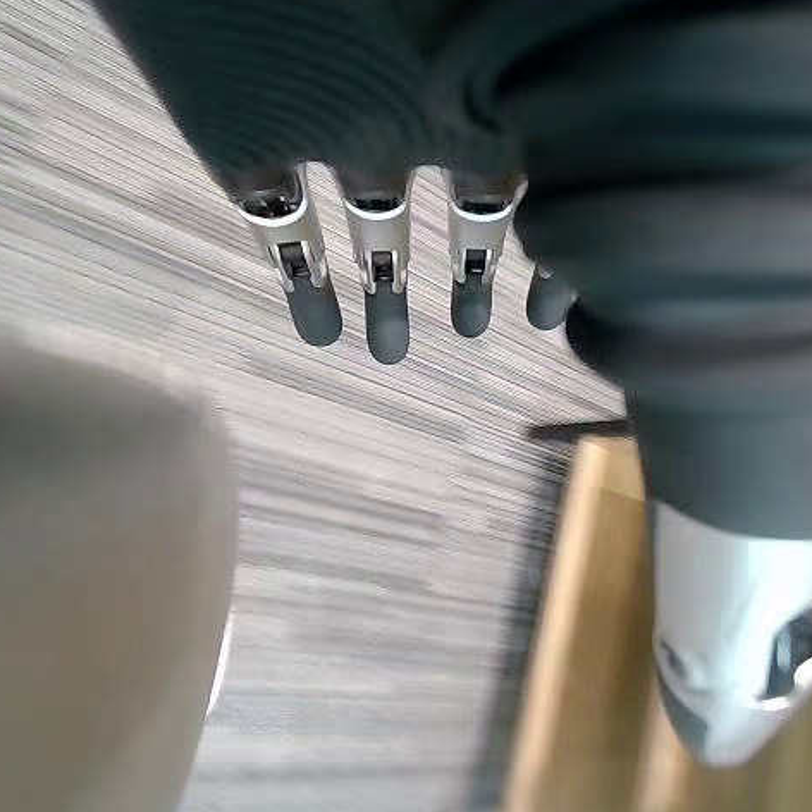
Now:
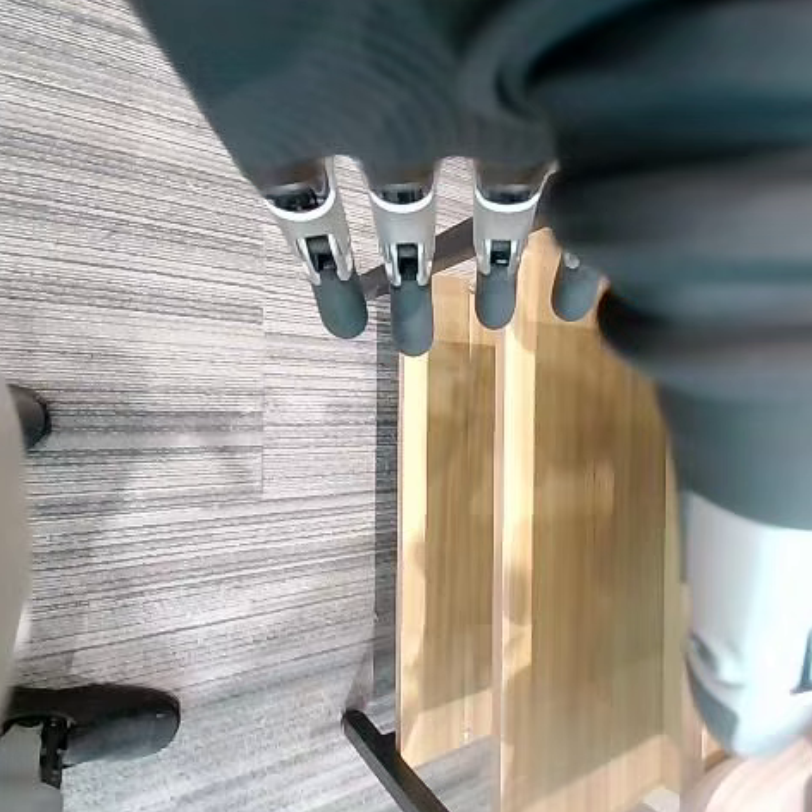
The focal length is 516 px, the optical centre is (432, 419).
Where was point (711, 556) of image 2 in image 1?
on the gripper
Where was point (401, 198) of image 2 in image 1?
on the gripper
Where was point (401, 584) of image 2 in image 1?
[538, 700]
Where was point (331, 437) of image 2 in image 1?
[487, 549]
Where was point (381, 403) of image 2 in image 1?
[529, 528]
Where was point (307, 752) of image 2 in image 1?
out of view
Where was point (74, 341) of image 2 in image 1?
[336, 432]
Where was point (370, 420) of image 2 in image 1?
[519, 541]
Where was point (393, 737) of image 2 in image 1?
out of view
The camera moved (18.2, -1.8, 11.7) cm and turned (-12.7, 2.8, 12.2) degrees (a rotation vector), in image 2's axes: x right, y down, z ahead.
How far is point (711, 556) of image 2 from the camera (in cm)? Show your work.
In image 1: it moves with the camera, so can't triangulate
Depth ≈ 6.6 cm
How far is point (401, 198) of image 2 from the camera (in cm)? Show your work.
In image 1: it moves with the camera, so can't triangulate
Depth ≈ 10.8 cm
